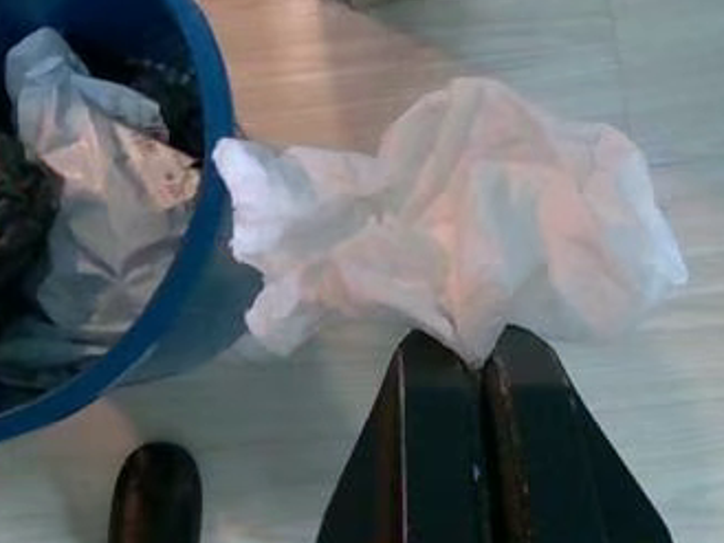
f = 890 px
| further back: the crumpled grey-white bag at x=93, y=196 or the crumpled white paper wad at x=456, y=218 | crumpled grey-white bag |
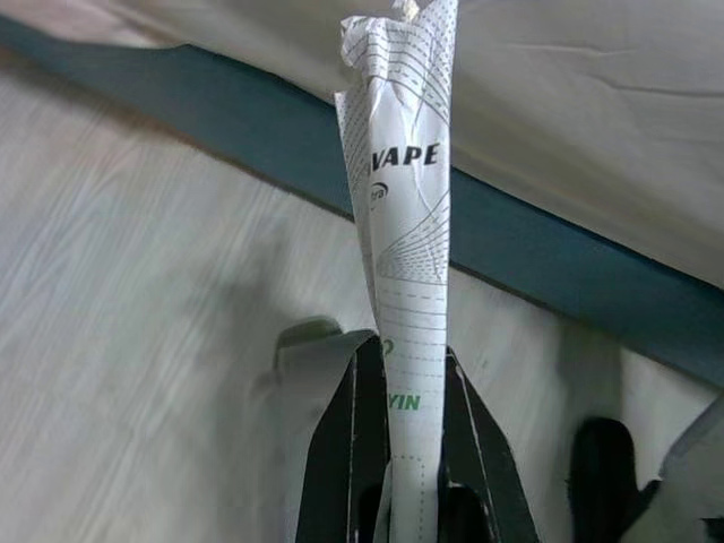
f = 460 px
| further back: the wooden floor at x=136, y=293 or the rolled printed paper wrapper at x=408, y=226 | wooden floor |
